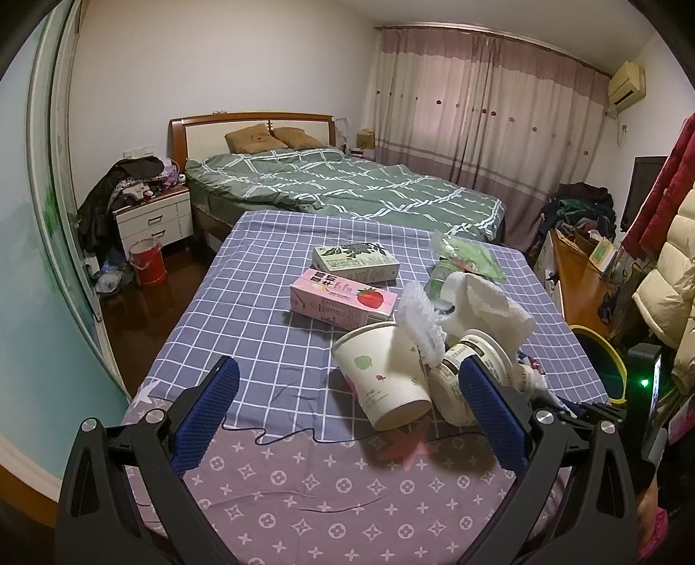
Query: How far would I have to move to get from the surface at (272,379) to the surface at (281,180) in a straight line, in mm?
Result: Taking depth into account, the surface at (272,379) and the surface at (281,180) are 1556 mm apart.
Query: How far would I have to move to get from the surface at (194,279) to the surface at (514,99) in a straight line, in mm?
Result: Taking depth into account, the surface at (194,279) and the surface at (514,99) are 3516 mm apart.
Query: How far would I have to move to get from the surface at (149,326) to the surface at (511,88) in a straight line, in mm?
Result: Taking depth into account, the surface at (149,326) and the surface at (511,88) are 3872 mm apart.
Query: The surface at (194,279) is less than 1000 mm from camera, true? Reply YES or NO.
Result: NO
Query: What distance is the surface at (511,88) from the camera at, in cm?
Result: In this image, the depth of the surface at (511,88) is roughly 197.2 cm.
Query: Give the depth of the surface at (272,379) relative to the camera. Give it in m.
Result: The surface at (272,379) has a depth from the camera of 0.260 m.
